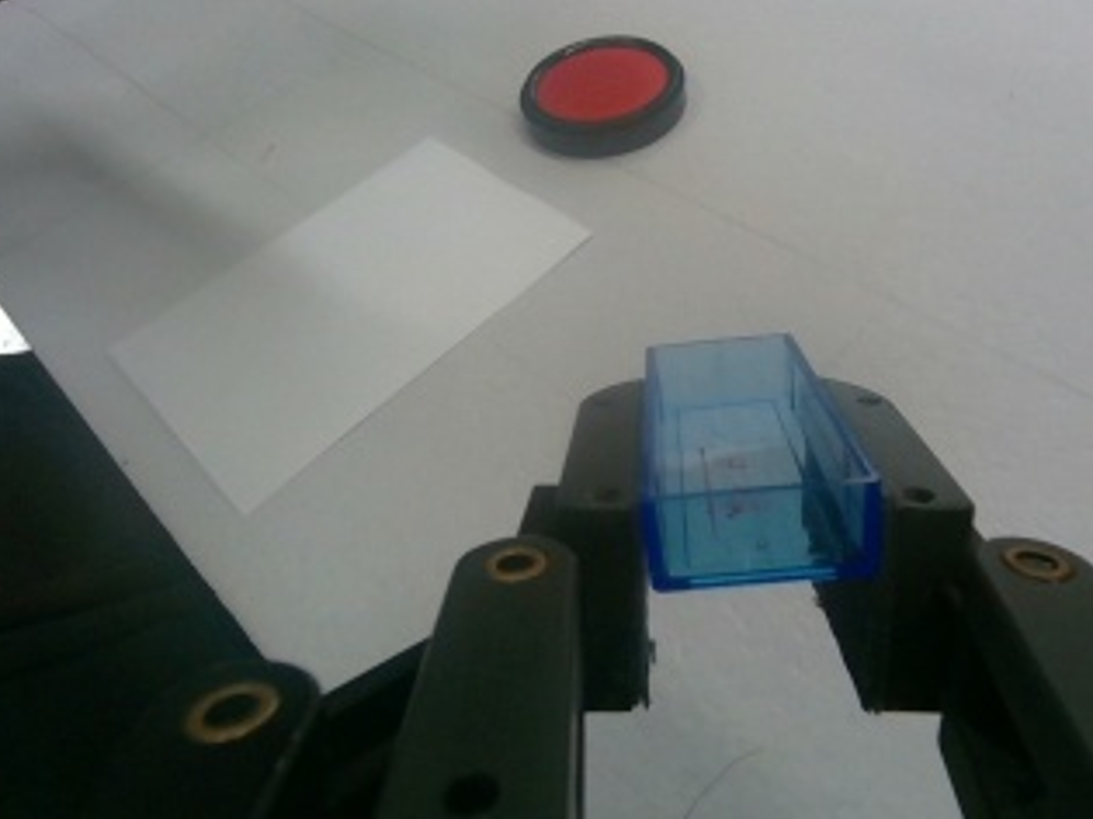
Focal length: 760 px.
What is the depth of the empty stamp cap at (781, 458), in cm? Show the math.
Actual span ≈ 2.4 cm
Opposite edges: (644, 466), (862, 454)
Apparent span = √((862 - 644)² + (466 - 454)²) = 218 px
Depth = focal length · actual span / apparent span = 760 · 2.4 / 218 = 8.4 cm
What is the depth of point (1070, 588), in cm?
6.8
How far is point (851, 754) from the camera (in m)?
0.17
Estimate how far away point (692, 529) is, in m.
0.08
